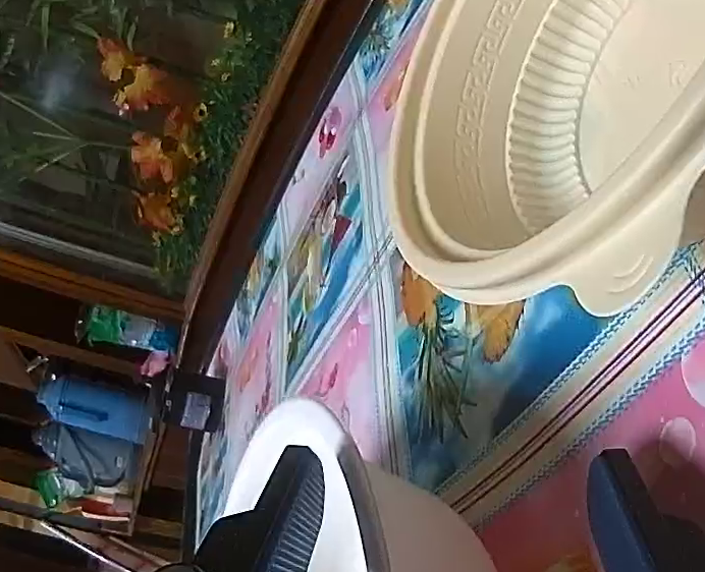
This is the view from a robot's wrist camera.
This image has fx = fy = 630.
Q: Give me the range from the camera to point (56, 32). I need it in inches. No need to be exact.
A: 44
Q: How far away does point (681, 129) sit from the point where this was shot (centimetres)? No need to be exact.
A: 7
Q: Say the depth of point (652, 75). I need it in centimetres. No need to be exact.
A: 15
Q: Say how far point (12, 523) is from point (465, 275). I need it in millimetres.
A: 2674
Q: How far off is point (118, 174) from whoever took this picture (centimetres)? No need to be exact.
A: 136
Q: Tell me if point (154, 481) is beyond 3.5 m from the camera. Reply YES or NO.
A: NO
